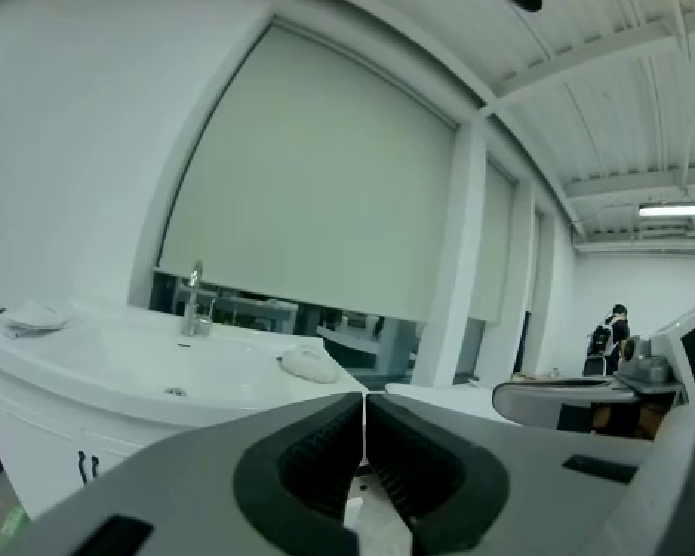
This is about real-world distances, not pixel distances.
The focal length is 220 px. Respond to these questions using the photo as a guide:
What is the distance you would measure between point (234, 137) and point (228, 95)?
0.814 feet

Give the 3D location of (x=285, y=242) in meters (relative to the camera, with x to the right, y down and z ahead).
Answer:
(-0.299, -0.171, 1.050)

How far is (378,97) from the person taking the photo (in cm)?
122.2

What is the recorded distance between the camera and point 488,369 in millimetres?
1933

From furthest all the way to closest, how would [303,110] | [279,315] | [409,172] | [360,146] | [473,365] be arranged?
[473,365] → [279,315] → [409,172] → [360,146] → [303,110]

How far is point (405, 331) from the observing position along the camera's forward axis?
1.781 m

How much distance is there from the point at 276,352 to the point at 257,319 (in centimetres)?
87.0

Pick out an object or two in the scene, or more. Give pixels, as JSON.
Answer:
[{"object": "vanity", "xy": [48, 420]}]

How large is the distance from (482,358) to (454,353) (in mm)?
982

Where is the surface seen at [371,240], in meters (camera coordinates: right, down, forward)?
(0.133, -0.211, 1.248)

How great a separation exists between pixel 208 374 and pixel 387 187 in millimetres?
1266

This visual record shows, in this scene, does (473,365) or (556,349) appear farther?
(556,349)

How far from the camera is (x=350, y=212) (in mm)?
1185

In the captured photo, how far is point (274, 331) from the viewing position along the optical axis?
1553 millimetres

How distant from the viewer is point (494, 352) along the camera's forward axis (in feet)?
6.334

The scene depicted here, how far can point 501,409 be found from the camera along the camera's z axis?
0.125 metres

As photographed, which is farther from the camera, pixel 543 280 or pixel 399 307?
pixel 543 280

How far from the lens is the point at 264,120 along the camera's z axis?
0.958 metres
